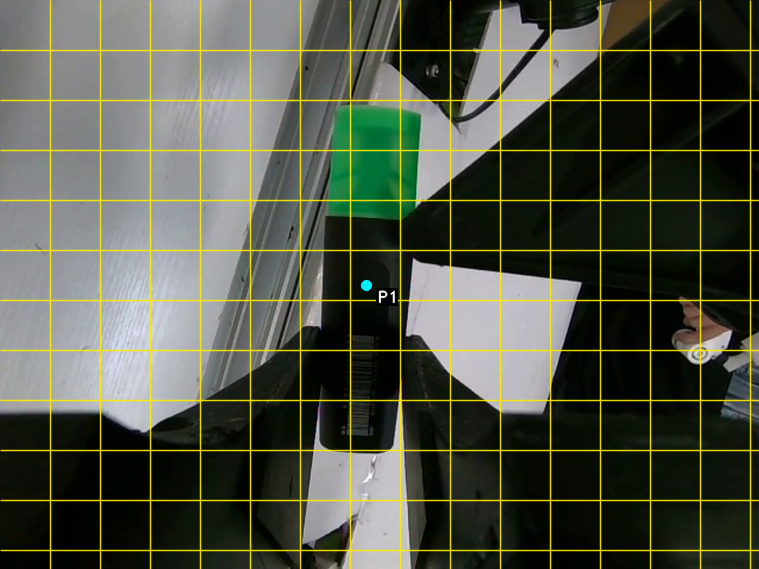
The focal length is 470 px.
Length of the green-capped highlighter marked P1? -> 105 millimeters
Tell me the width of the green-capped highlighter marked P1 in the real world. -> 26 millimeters
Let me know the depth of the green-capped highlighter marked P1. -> 139 millimeters
